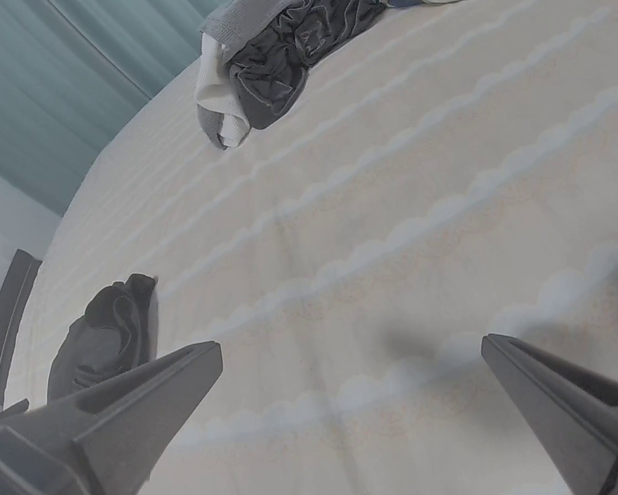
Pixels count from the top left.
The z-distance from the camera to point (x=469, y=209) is 15 cm.
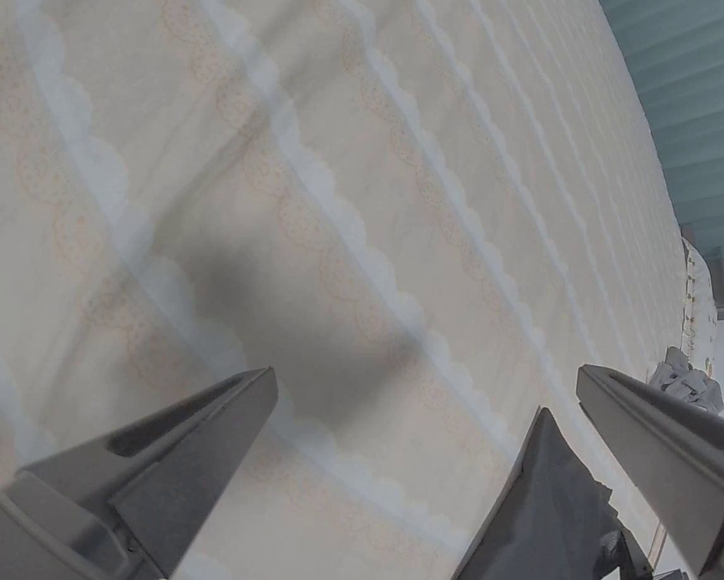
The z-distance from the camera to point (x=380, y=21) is 16 cm.
